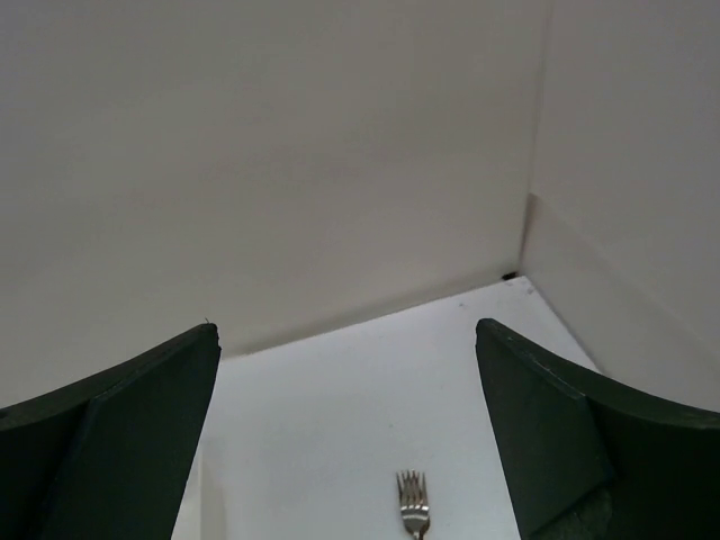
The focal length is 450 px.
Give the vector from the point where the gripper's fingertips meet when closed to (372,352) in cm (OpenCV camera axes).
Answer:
(2.0, 8.9, 46.0)

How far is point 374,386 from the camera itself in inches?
22.44

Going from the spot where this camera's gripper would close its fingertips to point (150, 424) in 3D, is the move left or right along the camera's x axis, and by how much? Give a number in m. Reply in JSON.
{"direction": "left", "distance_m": 0.043}

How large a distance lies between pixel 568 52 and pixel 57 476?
1.683 ft

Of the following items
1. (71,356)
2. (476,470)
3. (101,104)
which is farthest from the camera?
(71,356)

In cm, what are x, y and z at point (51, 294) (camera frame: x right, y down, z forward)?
(-35.5, 2.4, 50.2)

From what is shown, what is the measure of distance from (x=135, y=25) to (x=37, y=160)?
0.158 metres

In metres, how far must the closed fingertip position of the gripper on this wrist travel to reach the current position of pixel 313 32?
0.345

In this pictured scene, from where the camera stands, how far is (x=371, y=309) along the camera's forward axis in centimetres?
65.6

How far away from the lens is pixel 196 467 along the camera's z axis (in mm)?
434

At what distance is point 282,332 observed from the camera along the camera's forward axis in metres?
0.642

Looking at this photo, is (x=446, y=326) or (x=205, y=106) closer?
(x=205, y=106)

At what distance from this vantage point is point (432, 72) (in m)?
0.450

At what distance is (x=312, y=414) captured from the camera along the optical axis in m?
0.553

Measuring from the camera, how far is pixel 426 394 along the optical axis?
551 millimetres

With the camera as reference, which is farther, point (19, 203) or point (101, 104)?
point (19, 203)

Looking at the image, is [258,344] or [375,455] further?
[258,344]

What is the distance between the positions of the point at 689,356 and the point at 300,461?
413 mm

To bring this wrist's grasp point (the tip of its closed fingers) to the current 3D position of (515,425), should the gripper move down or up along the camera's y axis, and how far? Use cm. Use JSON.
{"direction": "down", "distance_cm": 1.9}

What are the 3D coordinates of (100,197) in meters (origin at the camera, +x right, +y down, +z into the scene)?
(-0.264, -0.076, 0.444)

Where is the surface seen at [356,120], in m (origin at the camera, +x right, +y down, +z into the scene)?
(-0.006, -0.159, 0.463)

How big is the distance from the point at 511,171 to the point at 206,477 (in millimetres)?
493

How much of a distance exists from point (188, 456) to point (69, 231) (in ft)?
1.425

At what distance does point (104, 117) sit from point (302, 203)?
0.208 metres

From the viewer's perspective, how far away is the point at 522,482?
0.106 m

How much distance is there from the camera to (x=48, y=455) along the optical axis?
0.069 meters

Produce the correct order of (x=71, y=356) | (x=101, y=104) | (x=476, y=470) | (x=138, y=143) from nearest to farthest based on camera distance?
(x=101, y=104), (x=138, y=143), (x=476, y=470), (x=71, y=356)
